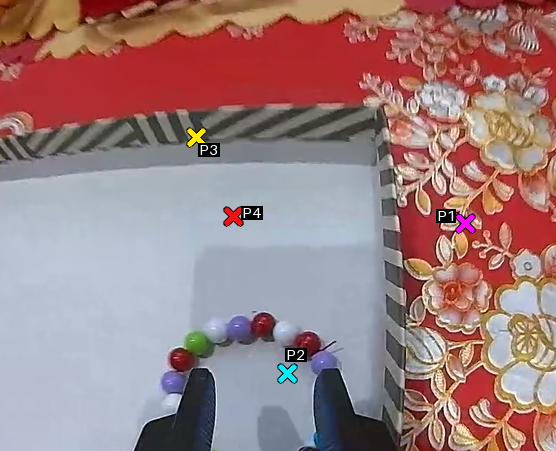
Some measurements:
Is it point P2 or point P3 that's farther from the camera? Point P3
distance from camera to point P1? Approximately 18.1 cm
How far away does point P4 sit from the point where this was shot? Approximately 19.7 cm
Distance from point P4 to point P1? Approximately 10.2 cm
